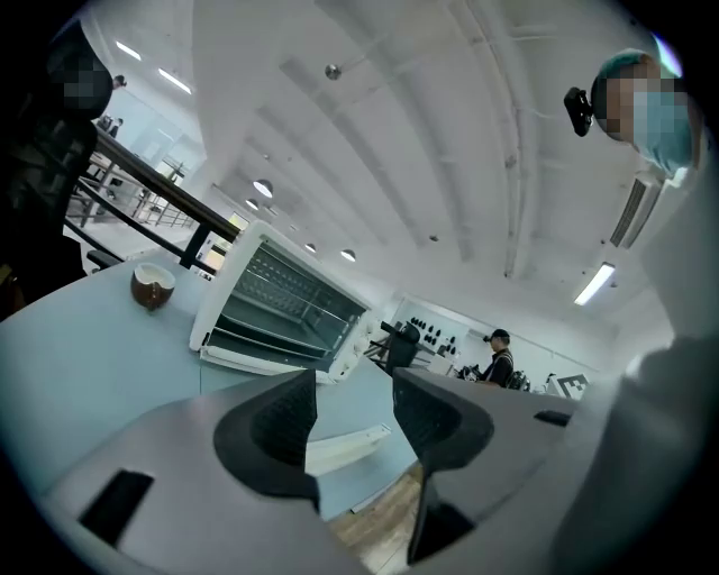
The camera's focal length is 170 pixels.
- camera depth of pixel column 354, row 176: 337.5 centimeters.
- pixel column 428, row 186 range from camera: 277.4 centimeters.
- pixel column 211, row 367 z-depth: 23.2 centimeters.
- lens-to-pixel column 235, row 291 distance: 43.9 centimeters.
